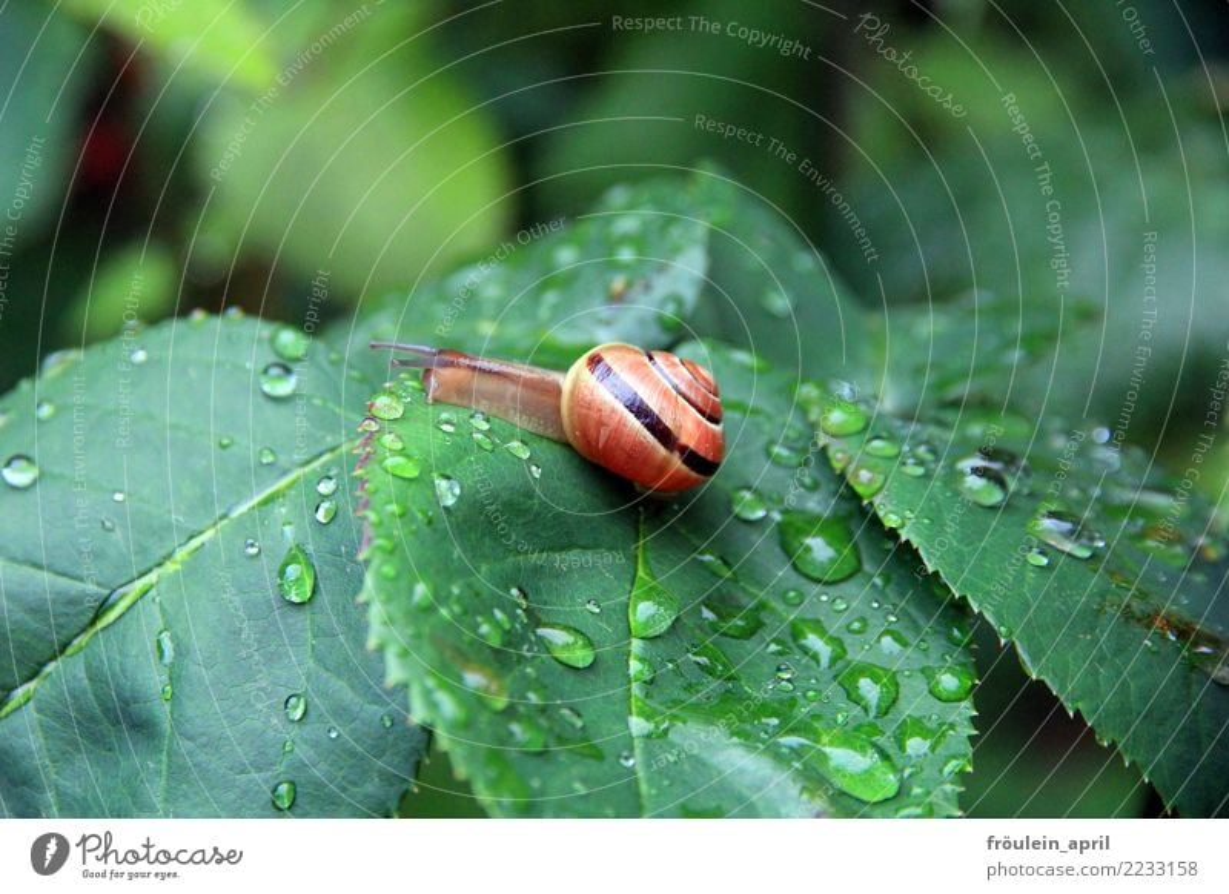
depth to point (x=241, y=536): 17.1 cm
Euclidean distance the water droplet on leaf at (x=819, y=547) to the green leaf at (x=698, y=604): 1.7 cm
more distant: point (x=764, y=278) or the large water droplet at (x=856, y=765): Point (x=764, y=278)
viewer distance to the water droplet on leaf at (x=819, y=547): 17.7 cm
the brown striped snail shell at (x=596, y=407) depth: 17.6 cm
